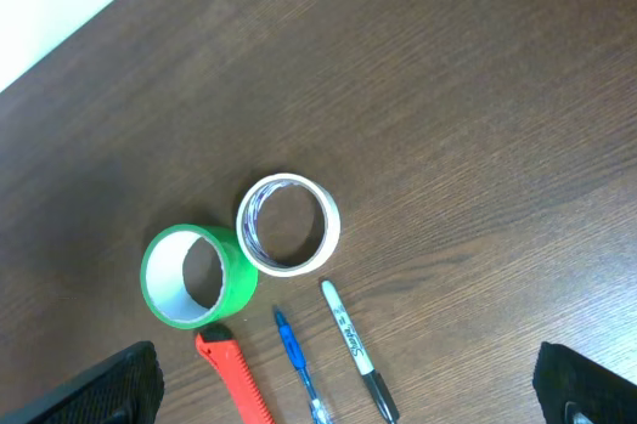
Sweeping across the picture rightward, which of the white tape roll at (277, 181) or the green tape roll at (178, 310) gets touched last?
the white tape roll
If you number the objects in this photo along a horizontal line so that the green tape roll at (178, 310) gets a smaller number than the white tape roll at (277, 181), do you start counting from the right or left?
left
